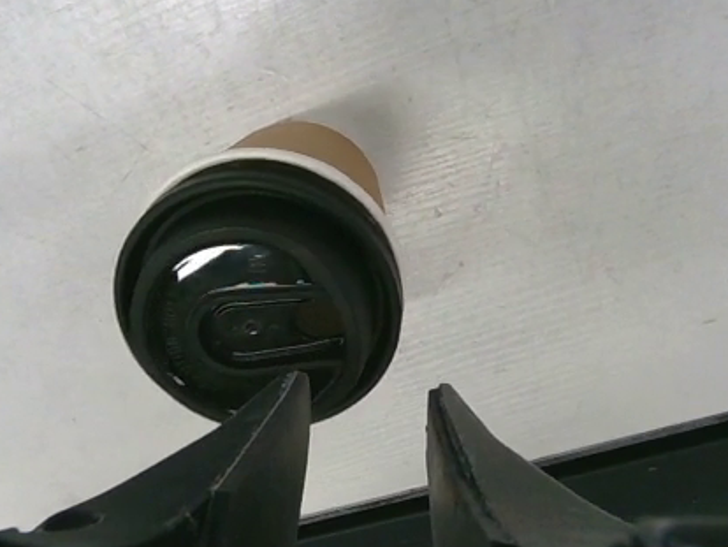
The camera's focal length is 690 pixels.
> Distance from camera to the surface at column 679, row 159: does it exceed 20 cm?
yes
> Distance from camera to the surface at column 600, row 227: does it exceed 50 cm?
no
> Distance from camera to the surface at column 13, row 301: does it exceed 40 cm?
no
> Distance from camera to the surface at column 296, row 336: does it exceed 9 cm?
yes
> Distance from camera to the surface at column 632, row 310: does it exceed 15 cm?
yes
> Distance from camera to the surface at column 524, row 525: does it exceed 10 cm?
no
